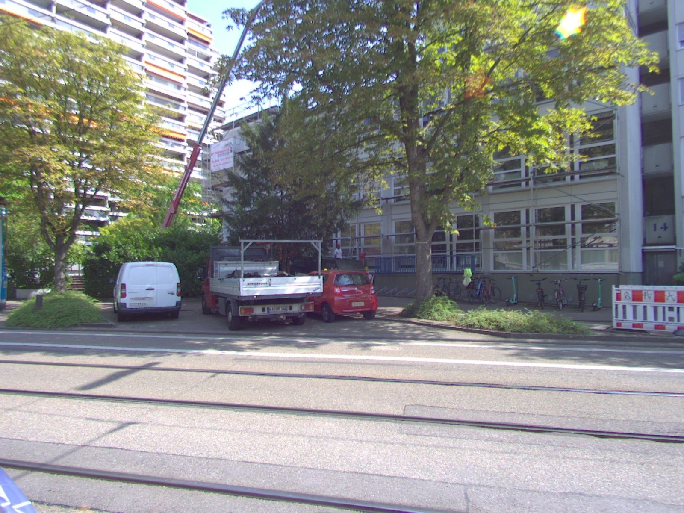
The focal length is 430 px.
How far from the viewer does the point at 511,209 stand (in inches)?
796

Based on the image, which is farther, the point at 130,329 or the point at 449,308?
the point at 449,308

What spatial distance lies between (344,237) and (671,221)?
17.2 meters

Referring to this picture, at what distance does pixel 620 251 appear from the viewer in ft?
57.7

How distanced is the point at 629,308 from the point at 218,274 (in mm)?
14626

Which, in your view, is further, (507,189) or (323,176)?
(507,189)

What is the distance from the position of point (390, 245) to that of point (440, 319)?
1283cm

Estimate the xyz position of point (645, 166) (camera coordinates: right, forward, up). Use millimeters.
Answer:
(16313, 23595, 4701)

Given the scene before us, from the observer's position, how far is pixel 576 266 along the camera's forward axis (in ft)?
60.9

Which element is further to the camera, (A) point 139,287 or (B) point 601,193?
(B) point 601,193

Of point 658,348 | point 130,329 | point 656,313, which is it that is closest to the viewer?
point 658,348

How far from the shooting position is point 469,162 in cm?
1149

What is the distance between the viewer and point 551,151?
12.6 meters

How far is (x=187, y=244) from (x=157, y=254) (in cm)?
254

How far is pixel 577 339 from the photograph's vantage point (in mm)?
8792

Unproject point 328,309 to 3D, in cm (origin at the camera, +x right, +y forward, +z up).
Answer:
(-39, 1187, -144)

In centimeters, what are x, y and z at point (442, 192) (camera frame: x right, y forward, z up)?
(302, 1298, 187)

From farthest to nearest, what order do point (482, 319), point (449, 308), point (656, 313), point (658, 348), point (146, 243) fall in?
point (146, 243)
point (656, 313)
point (449, 308)
point (482, 319)
point (658, 348)

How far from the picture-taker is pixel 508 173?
20.6 m

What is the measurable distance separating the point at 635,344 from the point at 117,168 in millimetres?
15758

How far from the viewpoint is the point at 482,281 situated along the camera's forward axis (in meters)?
17.4

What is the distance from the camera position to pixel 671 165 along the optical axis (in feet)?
75.2

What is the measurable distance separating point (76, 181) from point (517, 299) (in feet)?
57.8
